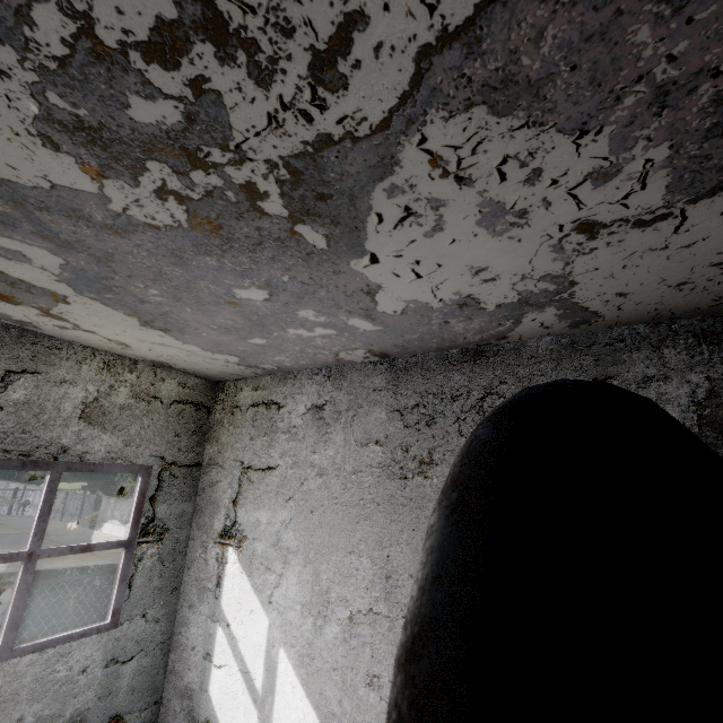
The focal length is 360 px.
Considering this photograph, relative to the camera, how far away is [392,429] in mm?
5340

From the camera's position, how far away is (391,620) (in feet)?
15.1

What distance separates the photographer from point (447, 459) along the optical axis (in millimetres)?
4797

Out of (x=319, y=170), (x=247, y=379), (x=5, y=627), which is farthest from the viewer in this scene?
(x=247, y=379)

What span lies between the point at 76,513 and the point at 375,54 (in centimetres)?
2141

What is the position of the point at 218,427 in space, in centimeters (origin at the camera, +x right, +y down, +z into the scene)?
(-292, 135, 740)

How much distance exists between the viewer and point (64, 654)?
5172 mm

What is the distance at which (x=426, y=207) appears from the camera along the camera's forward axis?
2482mm

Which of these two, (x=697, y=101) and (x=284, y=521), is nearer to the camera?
(x=697, y=101)

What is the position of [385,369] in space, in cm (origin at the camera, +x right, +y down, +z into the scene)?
(38, 13, 569)

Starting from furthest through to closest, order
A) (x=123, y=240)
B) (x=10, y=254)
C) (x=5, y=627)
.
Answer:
(x=5, y=627) > (x=10, y=254) > (x=123, y=240)

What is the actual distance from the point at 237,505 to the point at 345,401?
283cm

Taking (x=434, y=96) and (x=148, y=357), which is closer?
(x=434, y=96)

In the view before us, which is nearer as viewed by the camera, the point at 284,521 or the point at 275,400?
the point at 284,521

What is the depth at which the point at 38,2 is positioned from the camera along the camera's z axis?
147cm

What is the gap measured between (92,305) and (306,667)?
554 centimetres

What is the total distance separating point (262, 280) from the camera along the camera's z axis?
356 cm

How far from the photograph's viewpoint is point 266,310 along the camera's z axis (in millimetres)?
4215

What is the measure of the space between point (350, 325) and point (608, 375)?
3038mm

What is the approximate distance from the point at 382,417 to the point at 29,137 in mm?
4598

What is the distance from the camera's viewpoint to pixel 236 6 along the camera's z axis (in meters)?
1.45

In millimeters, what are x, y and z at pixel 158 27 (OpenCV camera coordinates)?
(-862, -1419, 1537)

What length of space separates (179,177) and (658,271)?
3.81 m
